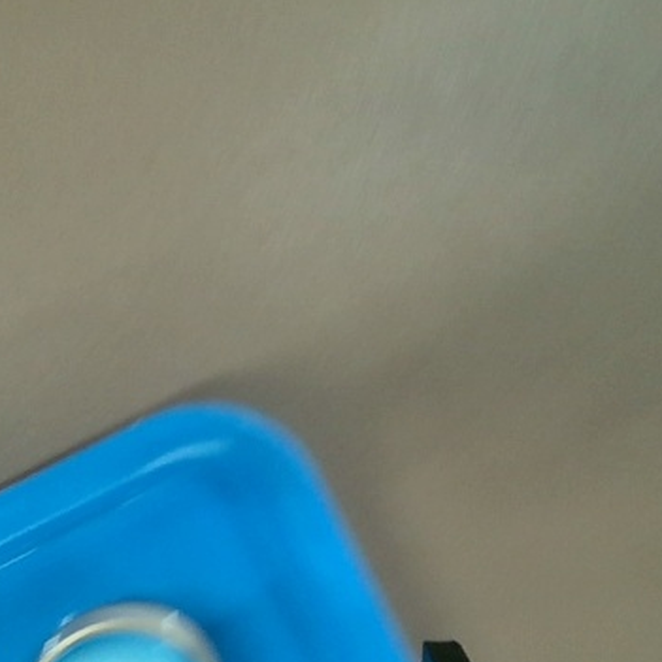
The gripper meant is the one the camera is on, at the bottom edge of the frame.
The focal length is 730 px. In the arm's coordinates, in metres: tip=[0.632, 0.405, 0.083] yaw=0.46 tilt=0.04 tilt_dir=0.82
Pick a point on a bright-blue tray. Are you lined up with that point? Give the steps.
Bright-blue tray: at (198, 512)
Where the gripper would land: (210, 544)
Gap right in the image: about -0.004 m
Gap up in the image: about 0.012 m
Image right, in the arm's axes = (cos(yaw), sin(yaw)) = (cos(0.46), sin(0.46)) = (0.896, 0.444)
Image up, in the arm's axes = (-sin(yaw), cos(yaw)) = (-0.444, 0.896)
Move = gap right * image right + gap up * image up = -0.004 * (0.896, 0.444) + 0.012 * (-0.444, 0.896) = (-0.009, 0.009) m
Target = tip + move = (0.632, 0.405) + (-0.009, 0.009) = (0.623, 0.414) m
Length of the move = sqrt((-0.009)^2 + 0.009^2) = 0.013 m
Lined up (within 0.02 m)? 0.013 < 0.02, so yes
